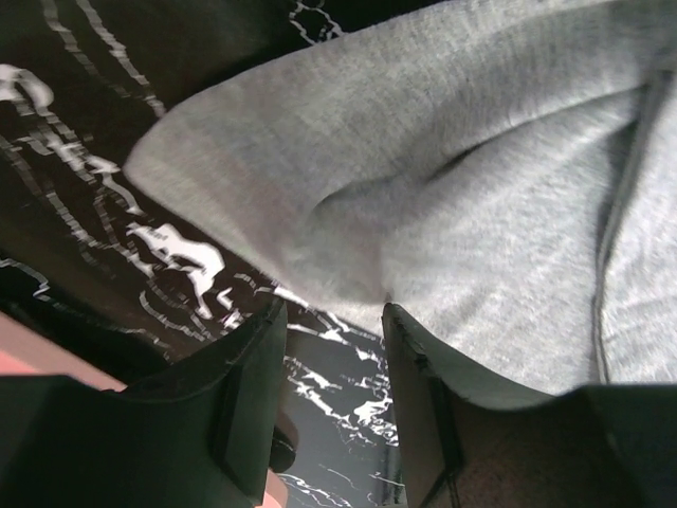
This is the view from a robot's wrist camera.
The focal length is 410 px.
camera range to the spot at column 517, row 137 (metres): 0.103
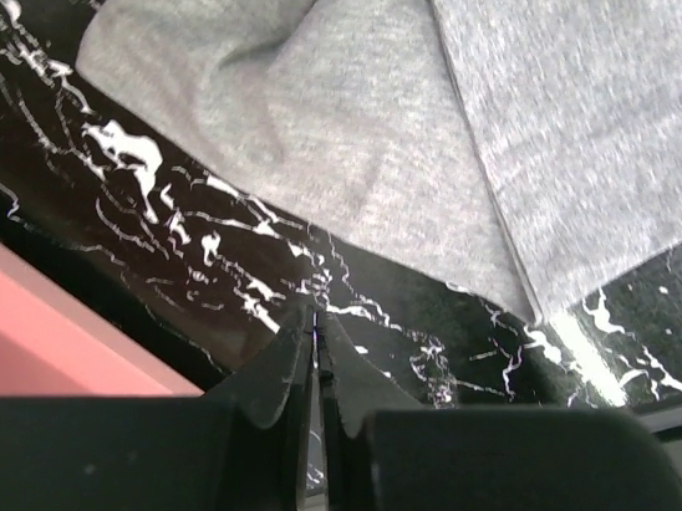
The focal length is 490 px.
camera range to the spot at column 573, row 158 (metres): 0.208
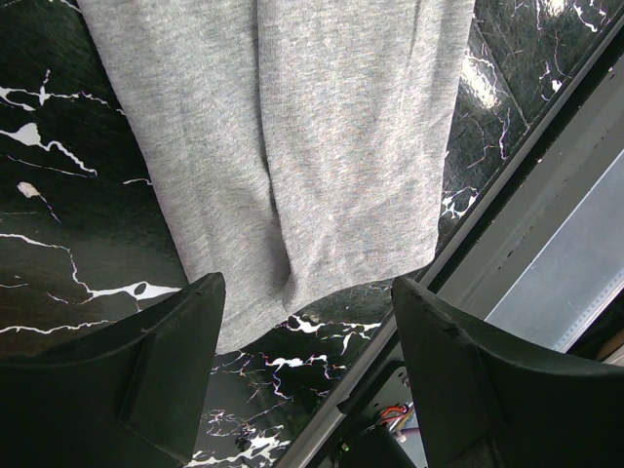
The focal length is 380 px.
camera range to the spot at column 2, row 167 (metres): 0.132
